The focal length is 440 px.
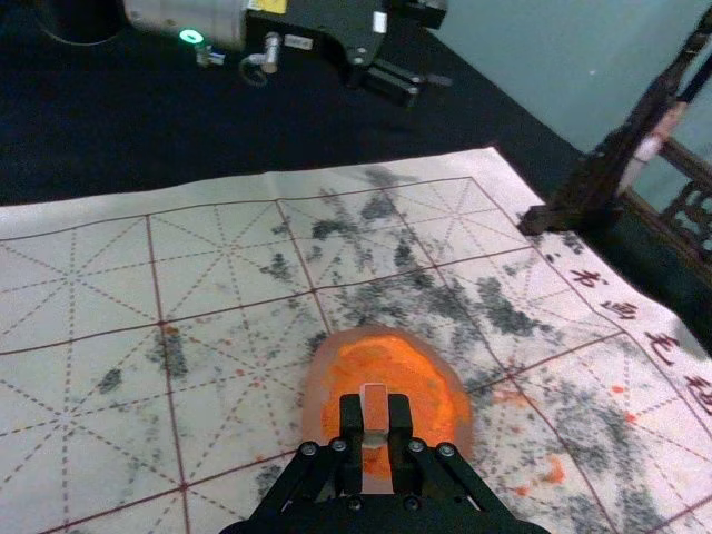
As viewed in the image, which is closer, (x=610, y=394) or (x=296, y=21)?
(x=610, y=394)

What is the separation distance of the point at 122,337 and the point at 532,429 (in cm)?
24.3

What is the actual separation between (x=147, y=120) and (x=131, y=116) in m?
0.016

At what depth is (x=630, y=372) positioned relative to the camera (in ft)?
0.921

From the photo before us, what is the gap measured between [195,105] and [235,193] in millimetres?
145

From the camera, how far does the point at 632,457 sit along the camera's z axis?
0.245m

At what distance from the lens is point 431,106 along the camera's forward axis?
51.7 centimetres

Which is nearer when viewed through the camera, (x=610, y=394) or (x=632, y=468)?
(x=632, y=468)

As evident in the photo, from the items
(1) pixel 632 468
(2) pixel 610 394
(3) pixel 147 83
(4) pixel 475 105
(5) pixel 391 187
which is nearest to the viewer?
(1) pixel 632 468

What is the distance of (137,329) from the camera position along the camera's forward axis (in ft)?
0.856

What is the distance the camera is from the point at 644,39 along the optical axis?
0.413 metres

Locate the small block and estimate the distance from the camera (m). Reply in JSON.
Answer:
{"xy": [375, 409], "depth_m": 0.147}

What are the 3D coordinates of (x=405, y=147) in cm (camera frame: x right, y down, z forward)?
(5.3, -12.2, 44.5)

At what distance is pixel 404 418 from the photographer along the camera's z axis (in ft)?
0.478

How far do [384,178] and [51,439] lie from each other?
309 millimetres

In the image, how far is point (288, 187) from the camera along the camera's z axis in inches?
14.71

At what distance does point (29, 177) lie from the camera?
0.336m

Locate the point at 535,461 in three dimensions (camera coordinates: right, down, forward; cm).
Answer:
(9.9, 10.6, 23.6)
